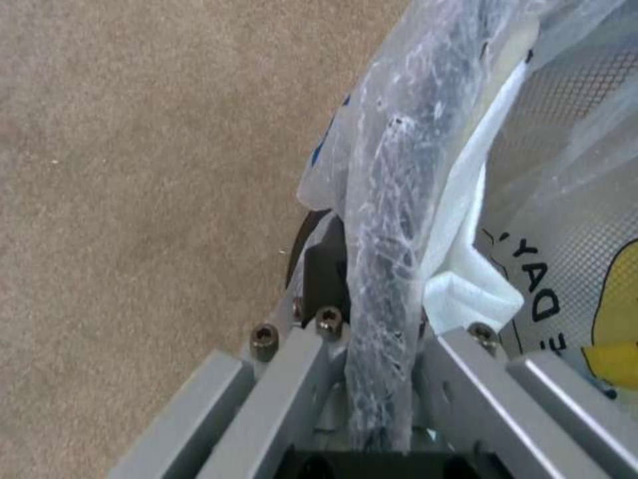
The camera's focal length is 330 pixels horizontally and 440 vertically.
> The point at (x=27, y=71): more than 30 cm from the lens or not? Yes or no?
yes
> Tell me the distance between the camera and the point at (x=459, y=428).
around 8.4 cm
> How far from the camera would you say the point at (x=119, y=241) is?
around 34.1 cm
> Given 20 cm, is the point at (x=38, y=278) nearer the camera than that? Yes or no?
no
> What distance separates the point at (x=24, y=363) from the point at (x=459, y=428)?
around 39.5 cm
> I need to know if the point at (x=24, y=363) is closer than 50 cm to the camera. Yes or no?
yes
